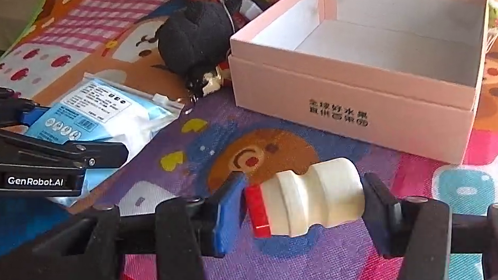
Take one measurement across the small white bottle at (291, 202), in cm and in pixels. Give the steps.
Physical size ≈ 3.7 cm
Edges: (249, 214), (362, 185)
Apparent size = √((362 − 249)² + (214 − 185)²) = 117 px
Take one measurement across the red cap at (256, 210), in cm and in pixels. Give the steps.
Physical size ≈ 1.7 cm
Edges: (250, 185), (263, 237)
Apparent size = √((263 − 250)² + (237 − 185)²) = 54 px
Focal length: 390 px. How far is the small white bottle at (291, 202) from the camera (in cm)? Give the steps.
Distance from the camera = focal length × physical size ÷ apparent size = 390 × 3.7 ÷ 117 = 12.3 cm
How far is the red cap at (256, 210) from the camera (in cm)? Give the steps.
Distance from the camera = focal length × physical size ÷ apparent size = 390 × 1.7 ÷ 54 = 12.3 cm
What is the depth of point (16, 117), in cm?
24.8
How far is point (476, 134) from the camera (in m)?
0.30
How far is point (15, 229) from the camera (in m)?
0.23
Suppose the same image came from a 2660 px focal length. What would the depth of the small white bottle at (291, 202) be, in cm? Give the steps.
Distance from the camera = focal length × physical size ÷ apparent size = 2660 × 3.7 ÷ 117 = 84.1 cm
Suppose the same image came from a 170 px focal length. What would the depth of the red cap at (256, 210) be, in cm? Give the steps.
Distance from the camera = focal length × physical size ÷ apparent size = 170 × 1.7 ÷ 54 = 5.4 cm
